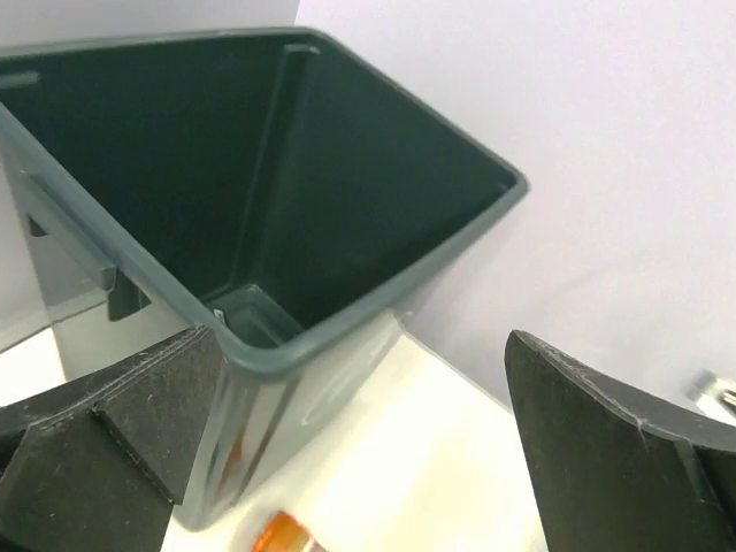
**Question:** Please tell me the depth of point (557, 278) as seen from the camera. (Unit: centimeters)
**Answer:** Estimated at 63.1 centimeters.

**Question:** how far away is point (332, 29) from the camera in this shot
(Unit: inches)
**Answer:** It's roughly 25.0 inches from the lens.

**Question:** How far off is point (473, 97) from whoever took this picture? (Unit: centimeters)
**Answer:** About 58.0 centimeters from the camera.

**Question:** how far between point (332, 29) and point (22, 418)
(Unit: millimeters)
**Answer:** Straight line: 649 millimeters.

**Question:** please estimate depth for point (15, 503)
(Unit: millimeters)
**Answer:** Point (15, 503) sits about 68 millimeters away.

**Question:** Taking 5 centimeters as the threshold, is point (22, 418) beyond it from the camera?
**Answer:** yep

